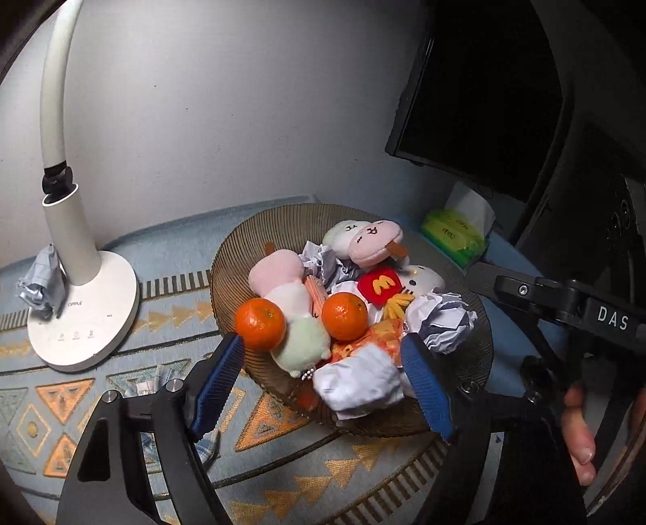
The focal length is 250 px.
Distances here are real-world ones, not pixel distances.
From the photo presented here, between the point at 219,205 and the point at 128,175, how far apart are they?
0.450ft

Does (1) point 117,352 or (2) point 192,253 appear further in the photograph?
(2) point 192,253

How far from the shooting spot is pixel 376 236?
0.214 meters

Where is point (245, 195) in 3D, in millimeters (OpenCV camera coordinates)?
(-105, -104, 327)

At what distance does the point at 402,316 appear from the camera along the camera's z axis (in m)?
0.209

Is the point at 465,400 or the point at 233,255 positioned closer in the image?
the point at 465,400

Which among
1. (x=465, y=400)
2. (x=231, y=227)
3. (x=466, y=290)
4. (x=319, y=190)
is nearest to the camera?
(x=465, y=400)

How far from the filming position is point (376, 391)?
0.130m

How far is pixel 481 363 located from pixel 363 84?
0.384m

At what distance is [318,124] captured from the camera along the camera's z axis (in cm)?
30.7

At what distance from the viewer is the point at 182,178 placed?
0.261 m

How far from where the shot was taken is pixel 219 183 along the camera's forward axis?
0.966ft

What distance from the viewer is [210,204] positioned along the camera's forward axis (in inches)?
12.06

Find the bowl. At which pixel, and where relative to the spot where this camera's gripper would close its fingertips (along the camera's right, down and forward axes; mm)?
(226,259), offset (-80, -44, 72)

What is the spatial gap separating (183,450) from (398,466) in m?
0.192

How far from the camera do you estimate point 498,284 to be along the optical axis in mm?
114

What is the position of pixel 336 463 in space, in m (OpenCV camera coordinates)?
(0.013, 0.152, 0.151)

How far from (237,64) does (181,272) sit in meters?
0.254
